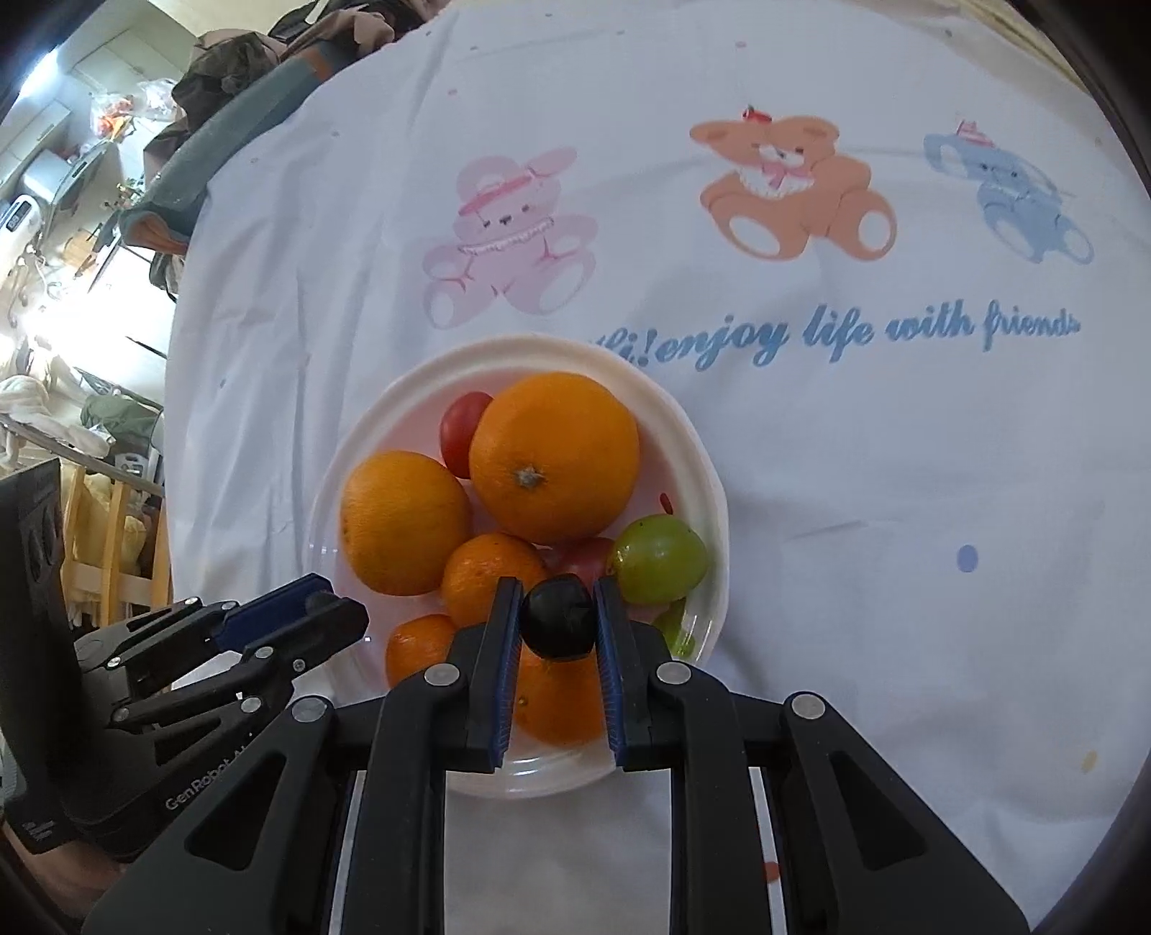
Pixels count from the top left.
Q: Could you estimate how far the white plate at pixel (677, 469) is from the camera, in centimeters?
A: About 15.5 centimeters.
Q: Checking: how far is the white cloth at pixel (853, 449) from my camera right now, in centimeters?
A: About 13.8 centimeters.
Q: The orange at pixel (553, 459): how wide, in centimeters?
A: About 5.8 centimeters.
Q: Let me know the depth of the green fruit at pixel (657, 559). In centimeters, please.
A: About 13.0 centimeters.
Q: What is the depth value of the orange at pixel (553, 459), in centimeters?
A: About 13.9 centimeters.
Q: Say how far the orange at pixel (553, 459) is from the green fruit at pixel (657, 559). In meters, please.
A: About 0.045 meters.
